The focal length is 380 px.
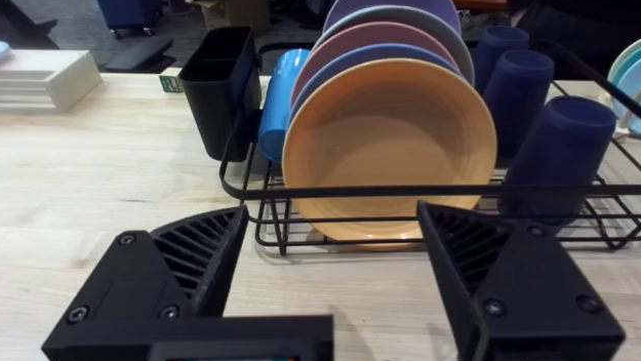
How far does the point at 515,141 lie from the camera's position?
413mm

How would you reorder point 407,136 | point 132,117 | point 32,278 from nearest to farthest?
1. point 407,136
2. point 32,278
3. point 132,117

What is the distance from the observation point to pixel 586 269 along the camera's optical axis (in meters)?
0.34

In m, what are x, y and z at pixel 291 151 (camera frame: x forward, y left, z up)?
(0.303, 0.023, 0.024)

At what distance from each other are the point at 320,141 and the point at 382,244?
0.12 metres

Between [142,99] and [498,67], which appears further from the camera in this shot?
[142,99]

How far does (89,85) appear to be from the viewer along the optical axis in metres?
0.61

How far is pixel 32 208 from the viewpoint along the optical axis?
1.349 feet

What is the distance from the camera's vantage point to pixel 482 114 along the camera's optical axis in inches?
11.25

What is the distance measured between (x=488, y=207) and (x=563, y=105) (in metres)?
0.13

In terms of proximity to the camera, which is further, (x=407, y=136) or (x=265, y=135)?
(x=265, y=135)

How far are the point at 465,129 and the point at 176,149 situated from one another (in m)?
0.35

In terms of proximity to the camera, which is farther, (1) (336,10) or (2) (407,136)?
(1) (336,10)

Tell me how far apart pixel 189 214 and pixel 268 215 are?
8.4 cm

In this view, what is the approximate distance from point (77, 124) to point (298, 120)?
41.7 centimetres

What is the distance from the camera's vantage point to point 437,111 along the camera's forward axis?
0.988 ft

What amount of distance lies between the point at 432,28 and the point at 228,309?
304 mm

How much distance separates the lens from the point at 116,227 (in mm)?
389

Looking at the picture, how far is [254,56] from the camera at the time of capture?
453mm

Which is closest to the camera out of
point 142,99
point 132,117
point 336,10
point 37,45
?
point 336,10

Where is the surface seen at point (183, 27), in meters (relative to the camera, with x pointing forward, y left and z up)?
(3.321, 1.215, 1.360)

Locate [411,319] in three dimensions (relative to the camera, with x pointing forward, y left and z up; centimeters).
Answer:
(30.3, -7.4, -11.2)

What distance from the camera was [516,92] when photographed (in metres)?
0.38
